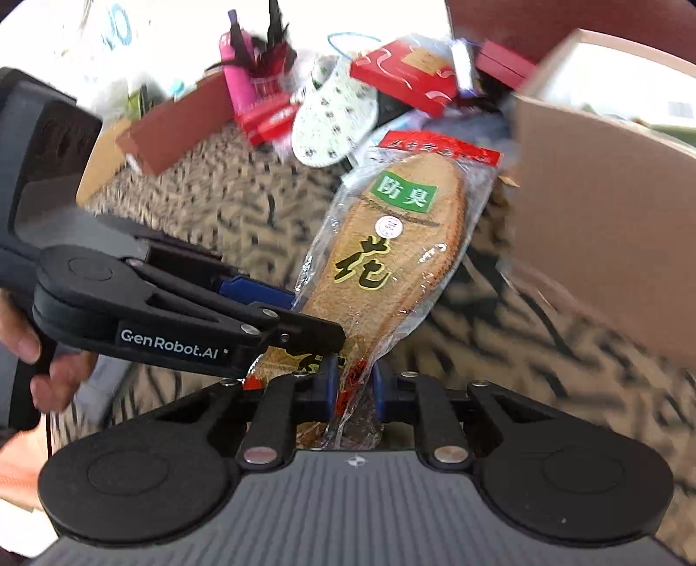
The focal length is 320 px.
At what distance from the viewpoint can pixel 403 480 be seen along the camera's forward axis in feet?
0.166

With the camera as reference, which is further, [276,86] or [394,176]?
[276,86]

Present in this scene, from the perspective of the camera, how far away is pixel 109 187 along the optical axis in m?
0.612

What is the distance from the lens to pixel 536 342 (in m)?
0.155

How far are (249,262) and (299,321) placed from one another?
0.149 m

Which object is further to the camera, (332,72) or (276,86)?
(276,86)

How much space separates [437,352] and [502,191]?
0.485 feet

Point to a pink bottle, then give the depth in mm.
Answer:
[237, 79], 489 mm

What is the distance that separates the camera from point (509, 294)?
179 millimetres

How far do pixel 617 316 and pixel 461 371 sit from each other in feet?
0.304

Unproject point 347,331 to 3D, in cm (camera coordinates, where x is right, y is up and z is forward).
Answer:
(-0.4, -2.1, 14.1)

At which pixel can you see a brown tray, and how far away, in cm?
(174, 126), 49.1 cm

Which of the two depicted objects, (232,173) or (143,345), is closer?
(143,345)

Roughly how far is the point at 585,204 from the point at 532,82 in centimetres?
5.7

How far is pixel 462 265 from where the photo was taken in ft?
0.665

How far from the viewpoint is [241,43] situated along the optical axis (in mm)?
434

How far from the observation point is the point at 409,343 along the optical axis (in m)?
0.181

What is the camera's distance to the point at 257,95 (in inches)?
20.83

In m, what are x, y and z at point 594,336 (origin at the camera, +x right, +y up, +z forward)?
(0.132, -0.030, 0.144)
